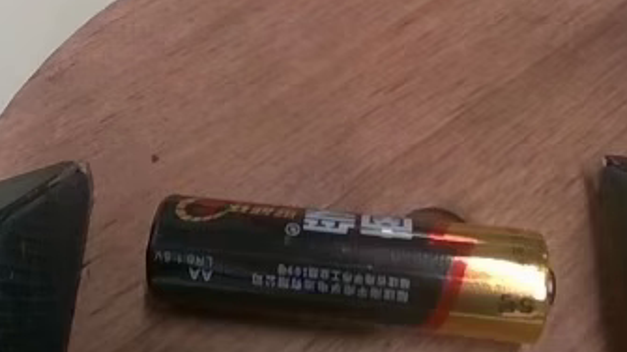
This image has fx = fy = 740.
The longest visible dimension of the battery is 1.9 in.
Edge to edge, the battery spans 0.5 in.
